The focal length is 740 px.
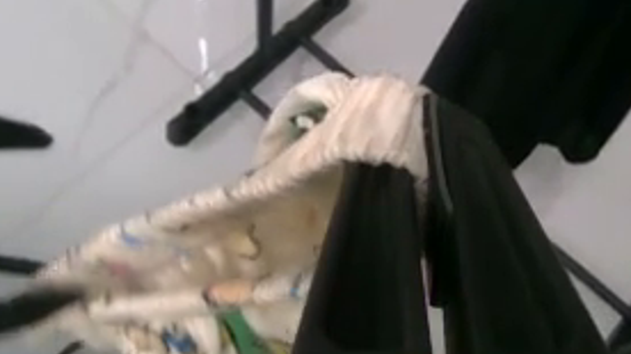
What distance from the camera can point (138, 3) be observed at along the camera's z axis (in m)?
1.26

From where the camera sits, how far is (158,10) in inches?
49.36

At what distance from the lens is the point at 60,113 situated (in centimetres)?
117.4

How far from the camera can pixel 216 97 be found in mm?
1168

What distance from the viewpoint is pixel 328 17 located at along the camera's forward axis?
4.134ft

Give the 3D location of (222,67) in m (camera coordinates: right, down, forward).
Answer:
(-0.151, -0.183, 1.225)

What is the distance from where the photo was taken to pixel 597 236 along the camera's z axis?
116.1 centimetres

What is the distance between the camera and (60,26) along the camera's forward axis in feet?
4.03

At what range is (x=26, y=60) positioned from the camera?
47.24 inches

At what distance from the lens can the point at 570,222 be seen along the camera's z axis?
3.824 feet
